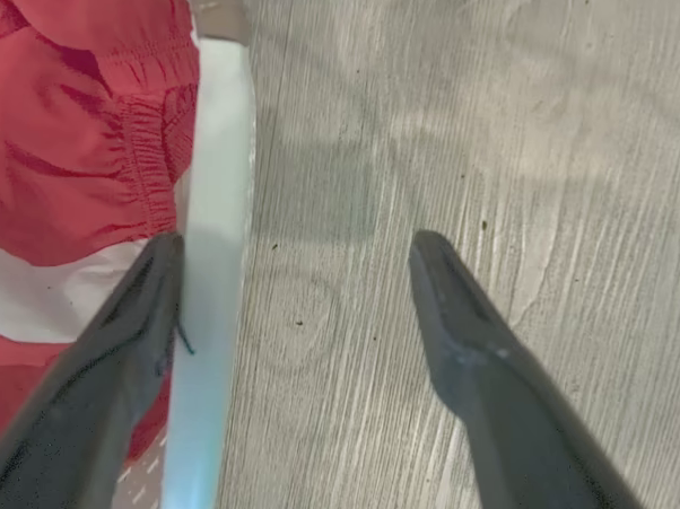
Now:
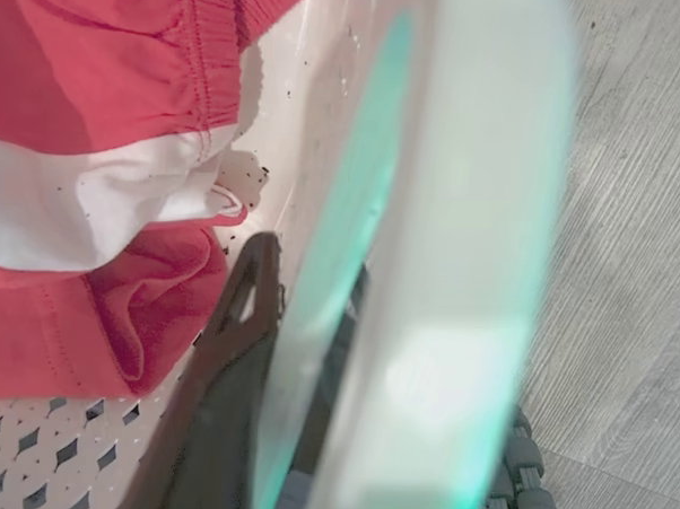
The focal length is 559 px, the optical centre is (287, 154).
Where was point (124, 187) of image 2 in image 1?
moved
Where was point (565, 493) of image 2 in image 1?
out of view
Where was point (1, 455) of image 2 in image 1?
out of view
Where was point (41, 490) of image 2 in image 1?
out of view
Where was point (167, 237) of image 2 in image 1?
out of view
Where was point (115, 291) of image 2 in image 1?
out of view
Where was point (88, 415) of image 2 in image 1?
out of view
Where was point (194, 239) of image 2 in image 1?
out of view
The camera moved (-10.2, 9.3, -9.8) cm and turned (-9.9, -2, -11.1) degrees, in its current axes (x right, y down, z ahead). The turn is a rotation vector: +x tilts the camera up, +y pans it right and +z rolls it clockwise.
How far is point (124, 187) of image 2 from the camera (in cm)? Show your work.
In image 1: it moved, so can't triangulate
Depth by eye ≈ 15.3 cm
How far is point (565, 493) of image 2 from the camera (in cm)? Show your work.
In image 1: out of view, so can't triangulate
Depth by eye ≈ 46.5 cm
